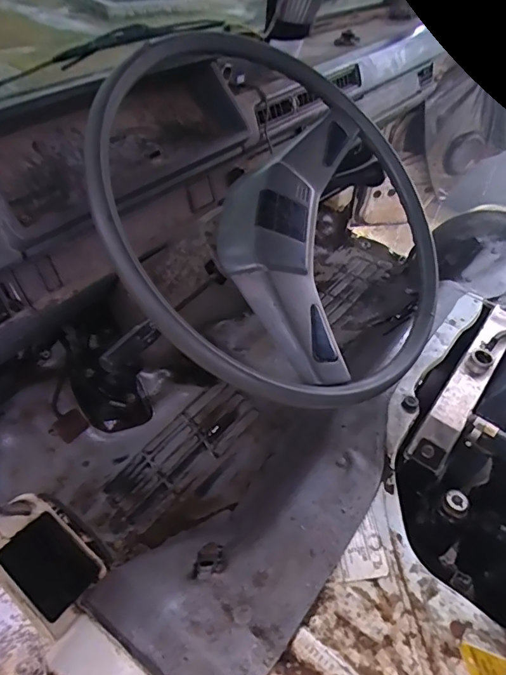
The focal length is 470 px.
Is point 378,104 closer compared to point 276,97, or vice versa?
point 276,97

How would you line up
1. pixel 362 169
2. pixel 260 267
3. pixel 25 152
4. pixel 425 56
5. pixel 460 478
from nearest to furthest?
pixel 260 267
pixel 25 152
pixel 362 169
pixel 460 478
pixel 425 56

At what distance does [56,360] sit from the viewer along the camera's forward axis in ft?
3.453

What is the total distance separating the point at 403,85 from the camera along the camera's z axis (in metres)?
1.099

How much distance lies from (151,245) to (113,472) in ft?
1.868

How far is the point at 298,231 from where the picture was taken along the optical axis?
1.518 feet

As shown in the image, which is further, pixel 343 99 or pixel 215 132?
pixel 215 132

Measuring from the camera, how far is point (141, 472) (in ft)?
3.356

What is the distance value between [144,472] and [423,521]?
0.577 meters

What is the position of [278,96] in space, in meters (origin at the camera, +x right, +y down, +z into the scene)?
(0.039, -0.374, 0.721)

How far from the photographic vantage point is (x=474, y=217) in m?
1.364

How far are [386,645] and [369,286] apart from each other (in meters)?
1.057

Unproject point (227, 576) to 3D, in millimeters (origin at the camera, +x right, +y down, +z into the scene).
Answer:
(-37, 352, 685)

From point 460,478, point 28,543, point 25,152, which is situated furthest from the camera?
point 28,543

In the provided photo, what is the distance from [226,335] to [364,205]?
32.65 inches

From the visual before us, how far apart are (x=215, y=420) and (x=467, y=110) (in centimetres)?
127.0

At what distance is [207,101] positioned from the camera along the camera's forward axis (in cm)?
66.3

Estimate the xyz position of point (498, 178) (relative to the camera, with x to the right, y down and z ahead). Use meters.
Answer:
(0.880, -0.569, 1.667)

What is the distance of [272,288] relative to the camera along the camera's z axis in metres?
0.437

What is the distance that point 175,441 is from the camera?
1.075 metres

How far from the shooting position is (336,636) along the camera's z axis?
63.1cm

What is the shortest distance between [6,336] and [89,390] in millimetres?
517

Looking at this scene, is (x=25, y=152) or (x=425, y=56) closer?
(x=25, y=152)
